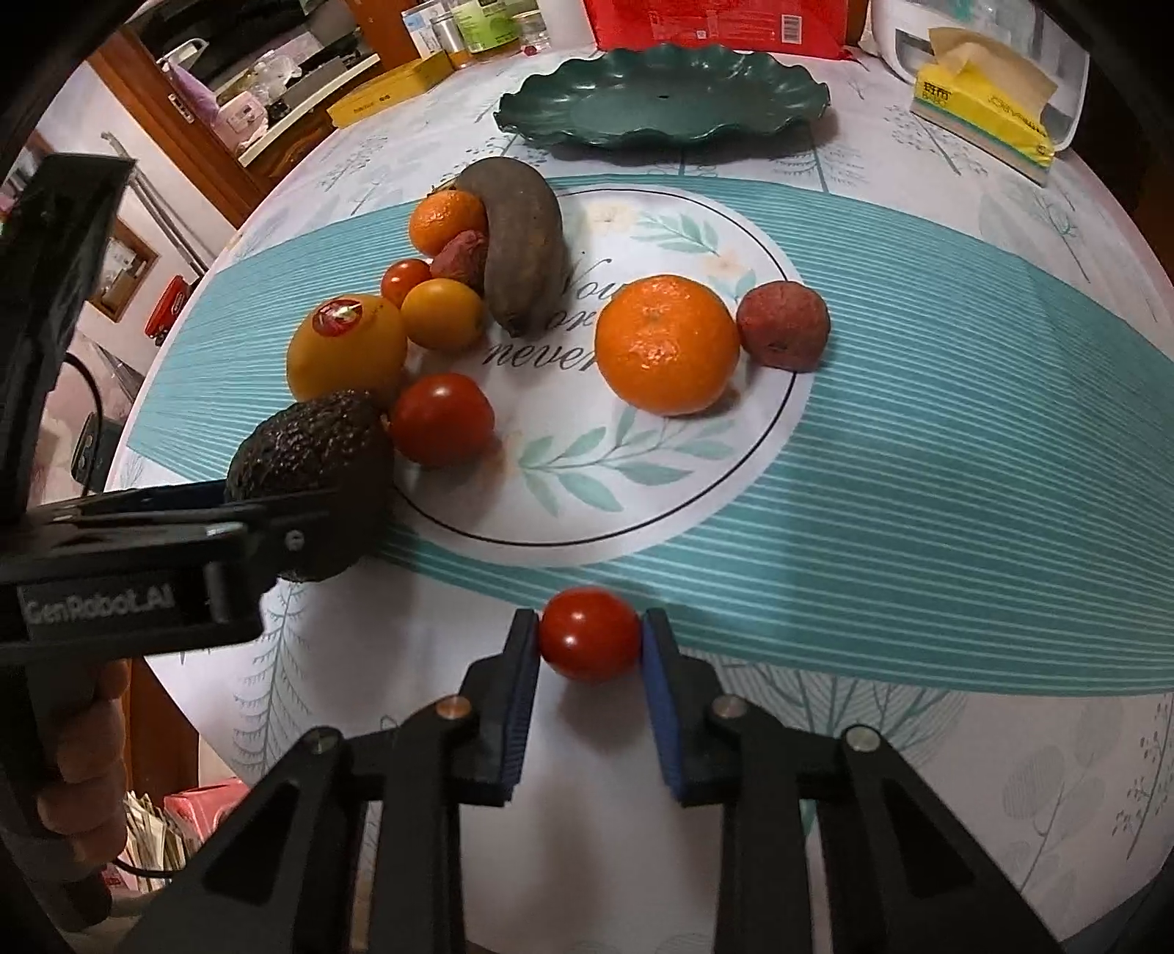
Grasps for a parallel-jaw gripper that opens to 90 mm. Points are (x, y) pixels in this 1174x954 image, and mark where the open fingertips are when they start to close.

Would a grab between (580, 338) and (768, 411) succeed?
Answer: Yes

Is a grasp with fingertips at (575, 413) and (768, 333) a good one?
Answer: No

